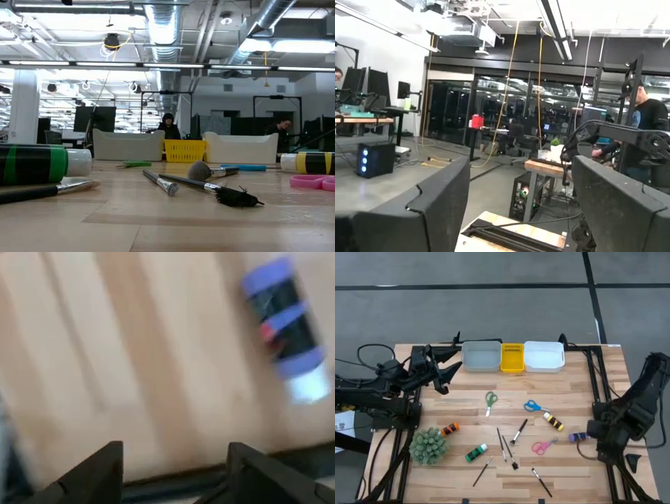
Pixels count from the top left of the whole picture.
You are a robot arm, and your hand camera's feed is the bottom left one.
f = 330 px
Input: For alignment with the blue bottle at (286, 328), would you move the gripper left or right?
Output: right
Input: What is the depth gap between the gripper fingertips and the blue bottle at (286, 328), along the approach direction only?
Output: 4.9 in
